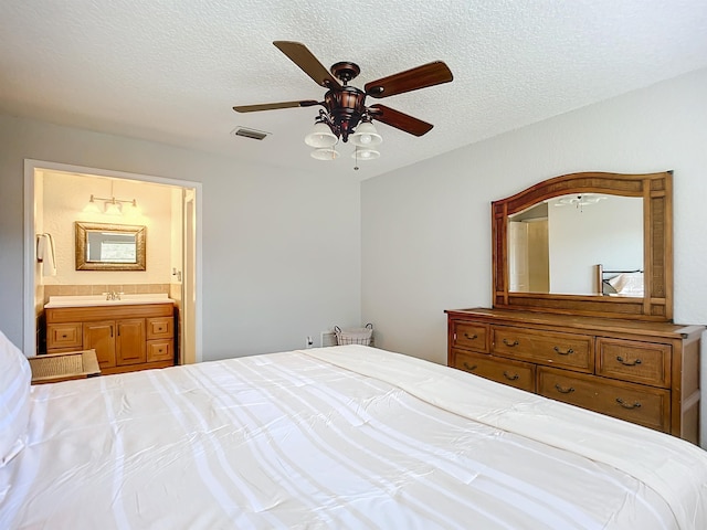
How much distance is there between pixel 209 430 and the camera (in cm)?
123

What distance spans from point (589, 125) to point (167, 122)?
3.18 metres

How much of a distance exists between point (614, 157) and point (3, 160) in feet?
14.8

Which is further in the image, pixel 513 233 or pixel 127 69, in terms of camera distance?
pixel 513 233

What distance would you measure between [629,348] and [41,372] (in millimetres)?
3419

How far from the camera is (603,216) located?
267 centimetres

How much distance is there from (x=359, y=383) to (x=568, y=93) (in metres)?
2.34

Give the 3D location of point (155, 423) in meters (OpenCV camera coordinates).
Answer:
(-0.67, 0.53, 1.29)

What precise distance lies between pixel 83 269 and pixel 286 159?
122 inches

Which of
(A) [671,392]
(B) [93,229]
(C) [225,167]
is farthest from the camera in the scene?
(B) [93,229]

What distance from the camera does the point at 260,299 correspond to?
4.15 meters

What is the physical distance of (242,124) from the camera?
3.07 m

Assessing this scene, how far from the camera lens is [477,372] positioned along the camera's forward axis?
295cm

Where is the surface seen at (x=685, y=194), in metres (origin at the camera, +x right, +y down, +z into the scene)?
(2.01, -0.42, 2.31)

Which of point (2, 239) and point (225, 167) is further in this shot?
point (225, 167)

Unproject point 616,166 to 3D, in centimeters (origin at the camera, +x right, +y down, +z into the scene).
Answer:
(179, -67, 260)

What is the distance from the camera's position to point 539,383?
2.52 metres

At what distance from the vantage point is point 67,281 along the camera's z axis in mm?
4793

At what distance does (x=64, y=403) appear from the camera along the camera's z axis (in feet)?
4.88

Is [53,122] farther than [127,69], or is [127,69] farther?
[53,122]

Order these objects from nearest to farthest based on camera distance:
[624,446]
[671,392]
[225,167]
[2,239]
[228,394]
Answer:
[624,446] → [228,394] → [671,392] → [2,239] → [225,167]

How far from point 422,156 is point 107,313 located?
395 cm

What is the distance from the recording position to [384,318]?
15.0ft
